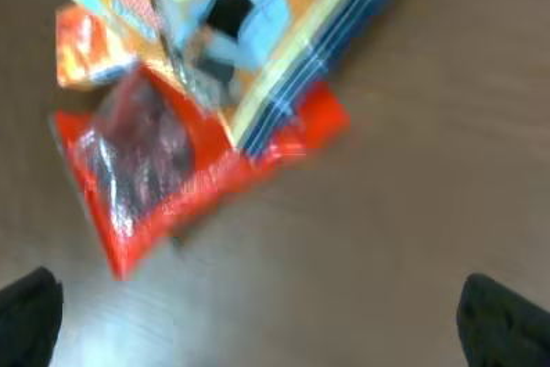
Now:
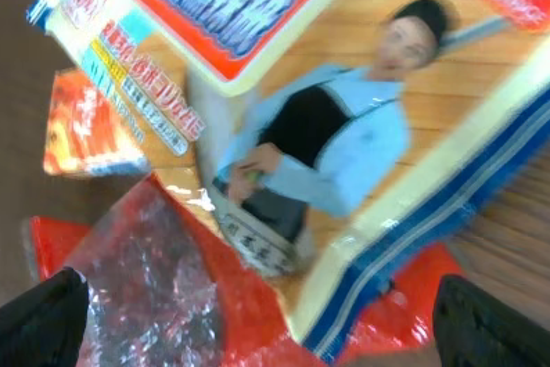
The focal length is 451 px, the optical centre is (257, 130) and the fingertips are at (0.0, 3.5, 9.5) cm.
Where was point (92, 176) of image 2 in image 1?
[95, 85]
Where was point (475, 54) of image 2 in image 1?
out of view
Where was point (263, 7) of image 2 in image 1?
out of view
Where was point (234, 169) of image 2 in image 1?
[187, 44]
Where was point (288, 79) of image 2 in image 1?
out of view
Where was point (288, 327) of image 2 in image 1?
[229, 139]
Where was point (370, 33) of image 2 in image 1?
out of view
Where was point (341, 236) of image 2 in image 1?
[257, 81]
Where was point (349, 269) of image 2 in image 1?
[264, 101]
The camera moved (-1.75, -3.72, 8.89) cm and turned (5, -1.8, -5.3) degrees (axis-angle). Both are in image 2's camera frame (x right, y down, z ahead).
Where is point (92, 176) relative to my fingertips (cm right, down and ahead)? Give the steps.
Same point in image 1: (95, 85)
Lens distortion: small
With the camera's turn undone = (95, 85) rotated by (-5, 1.8, 5.3) degrees = (115, 111)
Shift in y = 111 − 176 = -65 px
Pixels from centre = 111 − 130 = -19 px
Depth = (focal length × move down − pixels from centre × move ahead) / shift = (451 × (-3.72) − (-19) × 8.89) / (-65) = (-1677.72 − (-168.91)) / (-65) = -1508.81 / (-65) = 23.2 cm
Right of the camera = (x − centre x) × depth / focal length = (92 − 257) × 23.2 / 451 = -8.5 cm
Down from the camera = (y − centre y) × depth / focal length = (176 − 130) × 23.2 / 451 = 2.4 cm
From the fingertips = (right, down, depth) − fingertips = (-8.5, 2.4, 23.2) − (0.0, 3.5, 9.5) = (-8.5, -1.1, 13.7) cm
Between the fingers? no
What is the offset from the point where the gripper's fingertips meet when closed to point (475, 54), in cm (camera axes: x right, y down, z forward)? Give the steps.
Same point in image 1: out of view, so can't triangulate
Estimated depth ≈ 12.3 cm
Right of the camera = (x − centre x) × depth / focal length = (475 − 257) × 12.3 / 451 = 5.9 cm
Down from the camera = (y − centre y) × depth / focal length = (54 − 130) × 12.3 / 451 = -2.1 cm
From the fingertips = (right, down, depth) − fingertips = (5.9, -2.1, 12.3) − (0.0, 3.5, 9.5) = (5.9, -5.6, 2.8) cm
Between the fingers? no
